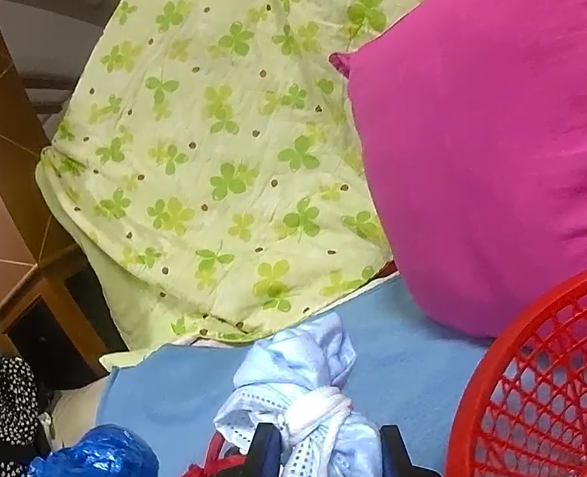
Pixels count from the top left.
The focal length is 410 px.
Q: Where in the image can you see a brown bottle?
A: I can't spot any brown bottle.
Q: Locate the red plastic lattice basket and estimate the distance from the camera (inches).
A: (546, 390), 7.4 in
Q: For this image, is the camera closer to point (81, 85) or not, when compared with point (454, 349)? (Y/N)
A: N
